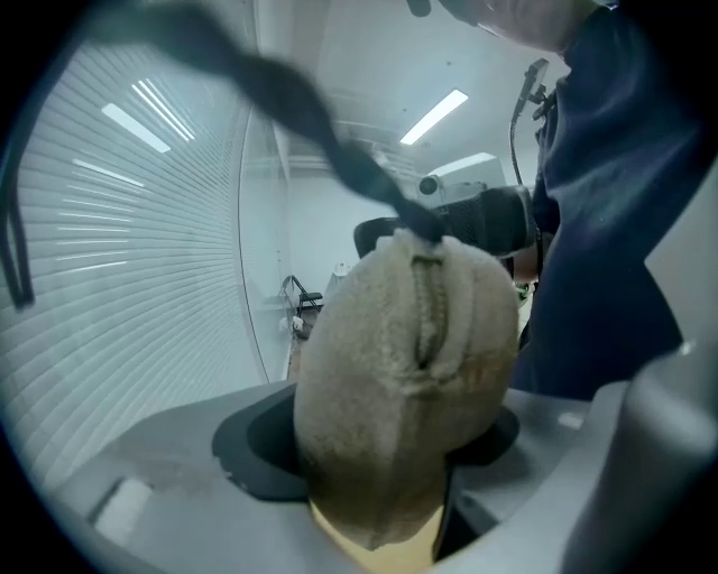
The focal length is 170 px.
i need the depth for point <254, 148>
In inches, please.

32.9 inches

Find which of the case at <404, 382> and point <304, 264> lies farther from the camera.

point <304, 264>

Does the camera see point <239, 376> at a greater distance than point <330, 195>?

no

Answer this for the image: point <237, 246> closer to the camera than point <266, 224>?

yes

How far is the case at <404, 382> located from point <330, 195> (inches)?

138.3 inches

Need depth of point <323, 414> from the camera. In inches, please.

2.5 inches

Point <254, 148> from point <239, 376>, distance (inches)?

54.8 inches

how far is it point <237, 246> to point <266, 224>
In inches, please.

27.7 inches

